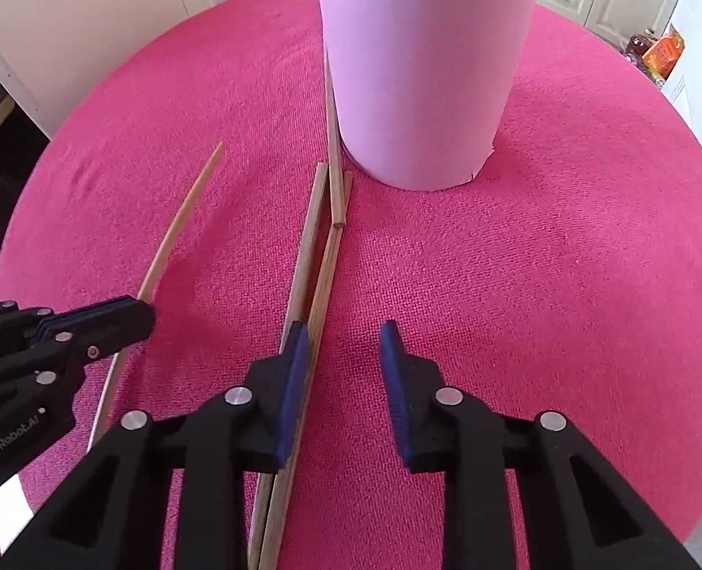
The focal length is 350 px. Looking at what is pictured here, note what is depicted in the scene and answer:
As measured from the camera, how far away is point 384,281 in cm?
13.7

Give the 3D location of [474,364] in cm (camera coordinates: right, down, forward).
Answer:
(4.6, 3.1, 12.3)

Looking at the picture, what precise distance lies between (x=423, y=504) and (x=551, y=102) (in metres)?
0.218

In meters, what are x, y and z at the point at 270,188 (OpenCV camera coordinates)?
(-0.039, -0.046, 0.159)

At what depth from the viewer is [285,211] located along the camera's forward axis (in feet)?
0.502

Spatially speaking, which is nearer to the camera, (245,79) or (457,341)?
(457,341)

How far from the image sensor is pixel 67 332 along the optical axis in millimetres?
113

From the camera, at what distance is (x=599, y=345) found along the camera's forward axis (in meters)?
0.119

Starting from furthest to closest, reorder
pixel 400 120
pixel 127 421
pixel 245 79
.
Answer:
pixel 245 79, pixel 400 120, pixel 127 421

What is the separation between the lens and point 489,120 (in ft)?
0.389

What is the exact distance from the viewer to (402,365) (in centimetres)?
9.7

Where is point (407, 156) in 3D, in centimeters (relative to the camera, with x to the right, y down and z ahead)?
(2.3, -5.1, 13.0)

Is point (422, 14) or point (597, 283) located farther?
point (597, 283)

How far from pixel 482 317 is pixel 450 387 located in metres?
0.052

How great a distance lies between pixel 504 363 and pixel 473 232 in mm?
56

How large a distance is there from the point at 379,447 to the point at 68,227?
215 mm

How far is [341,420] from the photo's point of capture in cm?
12.1

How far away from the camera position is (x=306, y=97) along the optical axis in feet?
0.585

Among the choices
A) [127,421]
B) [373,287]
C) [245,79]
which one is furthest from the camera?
[245,79]

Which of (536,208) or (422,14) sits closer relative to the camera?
(422,14)

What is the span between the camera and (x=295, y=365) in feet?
0.327

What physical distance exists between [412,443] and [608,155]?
0.609 ft

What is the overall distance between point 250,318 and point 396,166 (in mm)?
87
